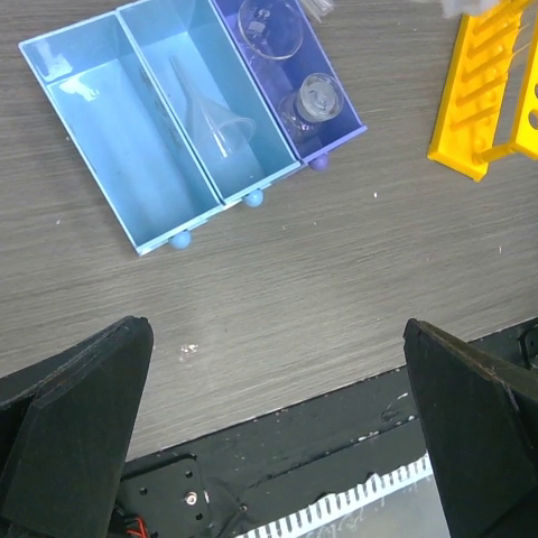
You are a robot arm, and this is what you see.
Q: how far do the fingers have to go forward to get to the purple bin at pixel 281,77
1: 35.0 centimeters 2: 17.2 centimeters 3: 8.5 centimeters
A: 1
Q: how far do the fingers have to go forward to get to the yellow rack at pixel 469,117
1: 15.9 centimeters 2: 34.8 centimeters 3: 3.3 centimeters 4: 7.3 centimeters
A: 2
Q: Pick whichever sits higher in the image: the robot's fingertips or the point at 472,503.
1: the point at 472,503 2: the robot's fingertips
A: 2
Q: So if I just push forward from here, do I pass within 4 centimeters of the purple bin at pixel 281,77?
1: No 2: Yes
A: 1
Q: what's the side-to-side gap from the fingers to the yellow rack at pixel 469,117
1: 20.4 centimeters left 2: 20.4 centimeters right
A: 2
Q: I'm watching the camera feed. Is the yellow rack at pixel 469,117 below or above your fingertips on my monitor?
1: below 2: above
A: 2
